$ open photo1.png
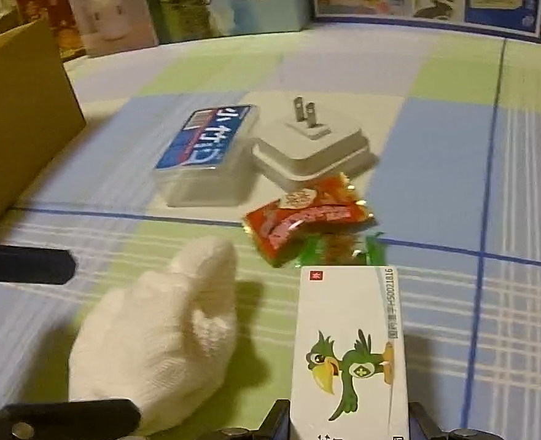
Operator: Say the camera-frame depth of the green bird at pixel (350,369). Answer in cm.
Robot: 13.2 centimetres
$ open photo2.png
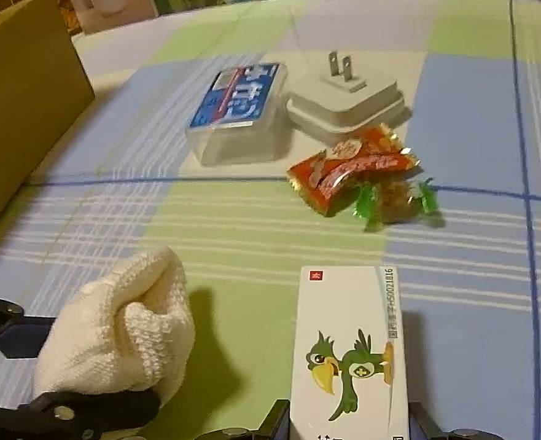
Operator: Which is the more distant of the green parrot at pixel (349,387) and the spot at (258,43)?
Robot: the spot at (258,43)
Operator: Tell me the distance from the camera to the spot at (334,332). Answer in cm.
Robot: 14.1 centimetres
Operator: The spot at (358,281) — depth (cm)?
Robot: 15.4 centimetres
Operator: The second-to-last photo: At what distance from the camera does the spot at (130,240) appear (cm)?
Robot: 30.2 centimetres
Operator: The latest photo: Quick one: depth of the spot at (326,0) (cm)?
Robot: 49.6 centimetres
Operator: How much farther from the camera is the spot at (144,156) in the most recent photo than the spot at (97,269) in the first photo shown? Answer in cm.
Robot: 5.5 centimetres
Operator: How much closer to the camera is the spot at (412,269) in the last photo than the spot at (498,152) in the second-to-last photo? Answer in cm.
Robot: 8.1 centimetres
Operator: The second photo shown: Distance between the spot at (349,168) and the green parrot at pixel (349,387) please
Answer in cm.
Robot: 15.0 centimetres
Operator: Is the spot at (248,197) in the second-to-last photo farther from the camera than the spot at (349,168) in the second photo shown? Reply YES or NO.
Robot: YES
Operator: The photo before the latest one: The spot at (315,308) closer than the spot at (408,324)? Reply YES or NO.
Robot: YES
